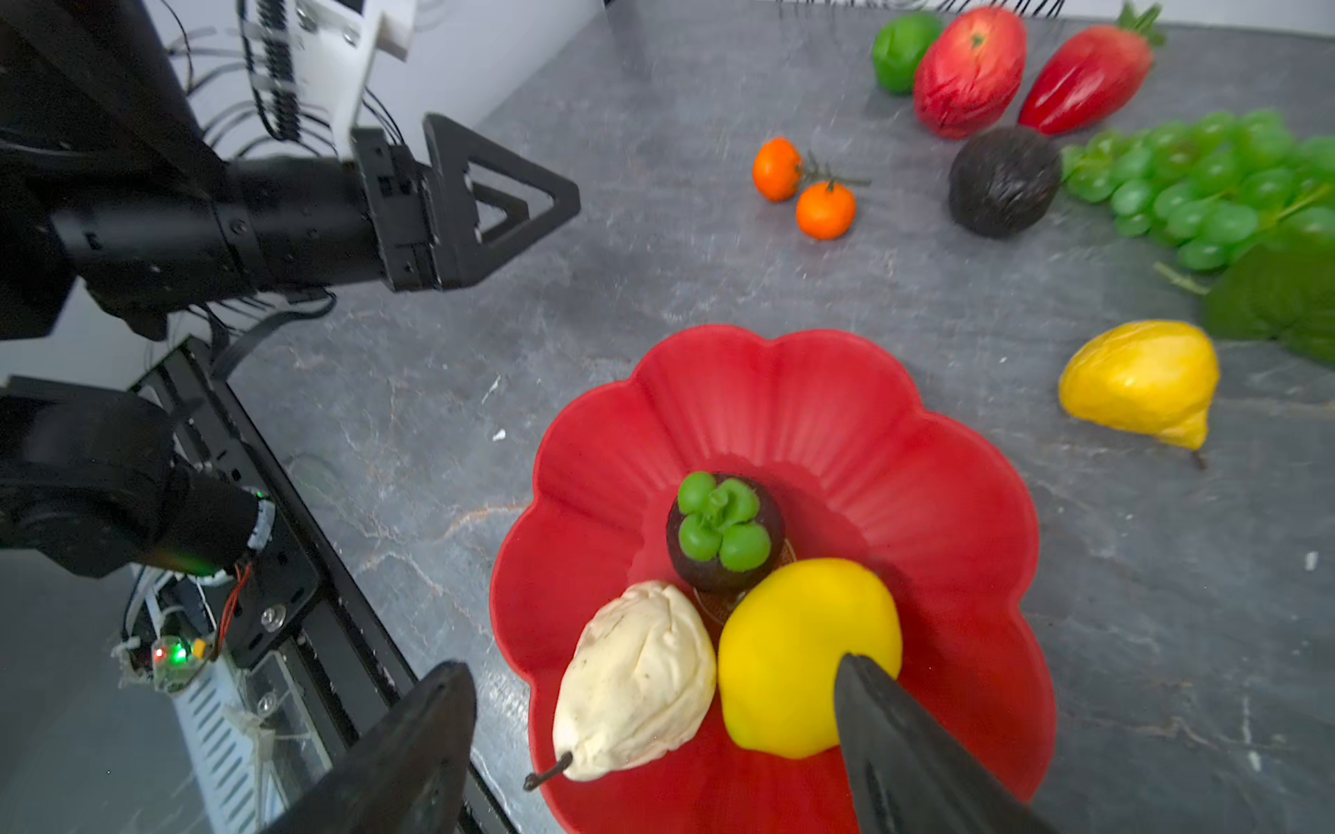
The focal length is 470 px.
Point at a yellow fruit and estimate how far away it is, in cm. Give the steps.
Pixel: (802, 650)
Edge pixels: (732, 738), (875, 574)
Size in the image = √((875 − 732)² + (738 − 574)²) = 218 px
Physical size ≈ 9.0 cm
Distance = focal length × physical size ÷ size in the image = 470 × 9.0 ÷ 218 = 19.4 cm
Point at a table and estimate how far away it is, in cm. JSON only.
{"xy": [722, 275], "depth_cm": 37.5}
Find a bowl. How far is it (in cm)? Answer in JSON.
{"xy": [795, 404], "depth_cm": 28.2}
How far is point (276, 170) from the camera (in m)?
0.21
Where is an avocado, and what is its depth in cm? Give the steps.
Pixel: (1003, 181)
Edge pixels: (956, 155), (1049, 206)
Size in the image = √((1049 − 956)² + (206 − 155)²) = 106 px
Physical size ≈ 6.4 cm
Distance = focal length × physical size ÷ size in the image = 470 × 6.4 ÷ 106 = 28.4 cm
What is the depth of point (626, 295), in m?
0.39
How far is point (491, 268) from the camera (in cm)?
22.7
